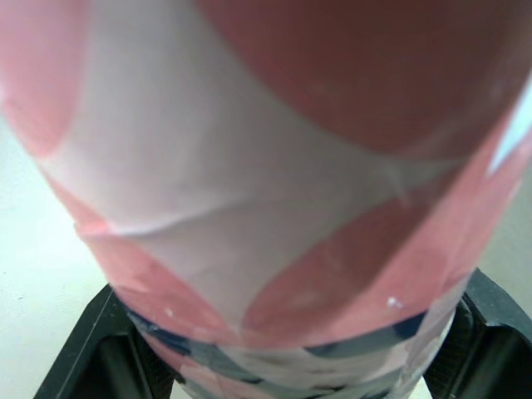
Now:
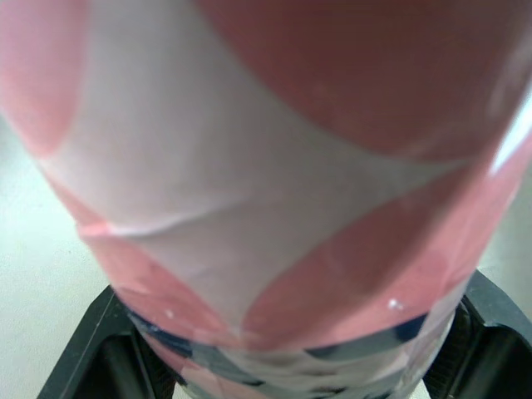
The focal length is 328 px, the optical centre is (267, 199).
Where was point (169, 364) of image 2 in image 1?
on the gripper
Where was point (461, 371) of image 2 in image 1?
on the gripper
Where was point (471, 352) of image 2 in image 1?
on the gripper
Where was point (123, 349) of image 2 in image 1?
on the gripper
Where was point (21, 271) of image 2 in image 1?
out of view
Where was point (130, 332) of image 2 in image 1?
on the gripper
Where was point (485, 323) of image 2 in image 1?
on the gripper
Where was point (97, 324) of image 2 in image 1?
on the gripper
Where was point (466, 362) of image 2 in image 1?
on the gripper
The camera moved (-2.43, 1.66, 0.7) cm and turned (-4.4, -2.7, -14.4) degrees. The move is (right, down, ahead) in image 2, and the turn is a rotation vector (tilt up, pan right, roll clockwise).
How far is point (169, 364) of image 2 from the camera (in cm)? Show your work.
In image 1: it moves with the camera, so can't triangulate
Depth ≈ 6.6 cm
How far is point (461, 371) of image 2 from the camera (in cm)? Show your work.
In image 1: it moves with the camera, so can't triangulate
Depth ≈ 6.4 cm
